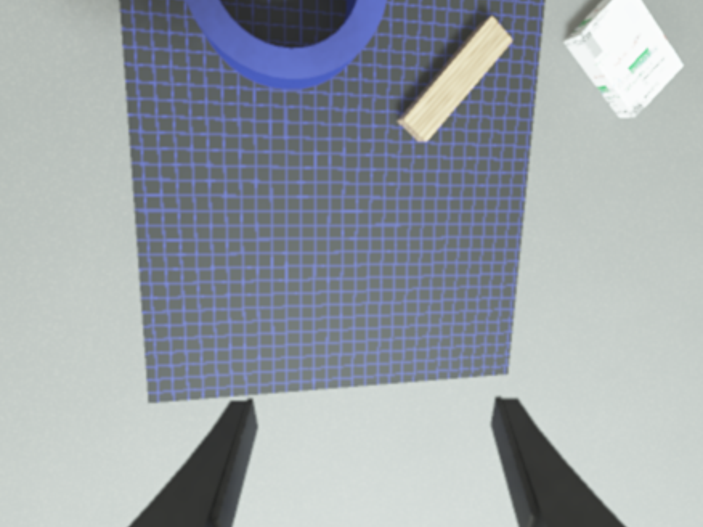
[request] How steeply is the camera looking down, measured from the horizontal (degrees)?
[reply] 73
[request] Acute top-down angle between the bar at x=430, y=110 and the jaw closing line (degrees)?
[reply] 48
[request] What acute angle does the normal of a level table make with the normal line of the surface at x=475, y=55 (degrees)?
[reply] 0
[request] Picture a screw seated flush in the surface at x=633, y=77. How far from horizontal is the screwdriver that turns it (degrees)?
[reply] 90
